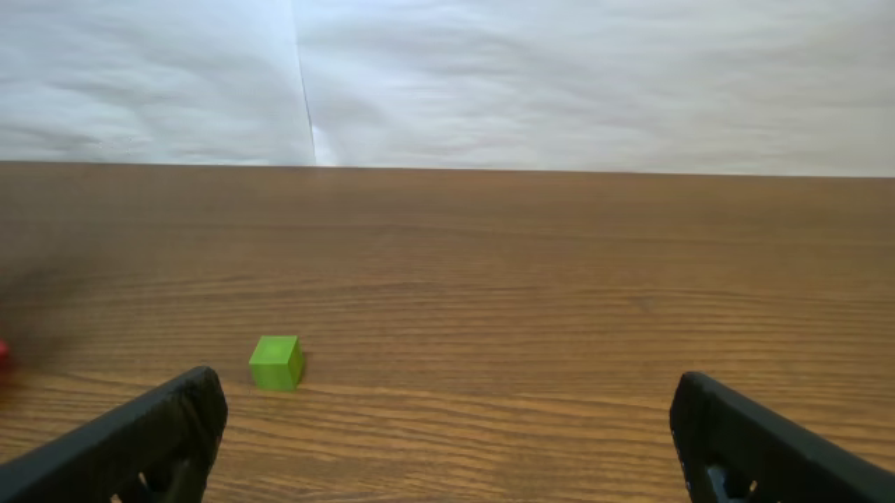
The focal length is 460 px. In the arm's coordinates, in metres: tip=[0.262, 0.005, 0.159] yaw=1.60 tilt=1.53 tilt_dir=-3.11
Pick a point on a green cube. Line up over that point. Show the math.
Green cube: pixel (277, 358)
Where the gripper would land: below the image
Offset right in the image ≈ -0.117 m
Offset up in the image ≈ 0.158 m
Image right, in the arm's axes = (cos(yaw), sin(yaw)) = (cos(1.60), sin(1.60)) = (-0.029, 1.000)
Image up, in the arm's axes = (-sin(yaw), cos(yaw)) = (-1.000, -0.029)
Move = offset right × image right + offset up × image up = -0.117 × (-0.029, 1.000) + 0.158 × (-1.000, -0.029) = (-0.155, -0.122) m
Target = tip + move = (0.262, 0.005) + (-0.155, -0.122) = (0.107, -0.117) m
Length of the move = √((-0.155)² + (-0.122)²) = 0.197 m
Lined up before the move (within 0.02 m)? 0.197 ≥ 0.02, so no
